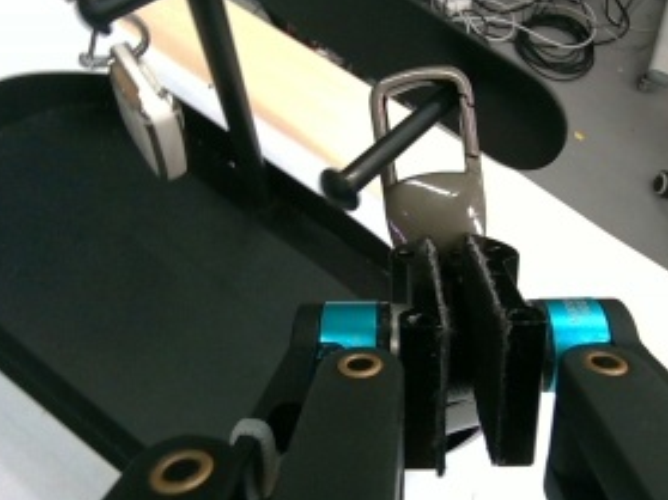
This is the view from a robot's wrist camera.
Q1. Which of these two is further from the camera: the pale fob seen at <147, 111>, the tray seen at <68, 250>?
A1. tray

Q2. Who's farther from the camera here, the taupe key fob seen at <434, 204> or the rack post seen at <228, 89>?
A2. rack post

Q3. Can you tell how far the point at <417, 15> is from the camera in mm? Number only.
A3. 110

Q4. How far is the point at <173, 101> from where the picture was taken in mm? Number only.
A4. 205

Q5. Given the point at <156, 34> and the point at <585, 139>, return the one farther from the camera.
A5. point at <585, 139>

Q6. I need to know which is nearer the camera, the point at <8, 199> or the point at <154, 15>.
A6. point at <8, 199>

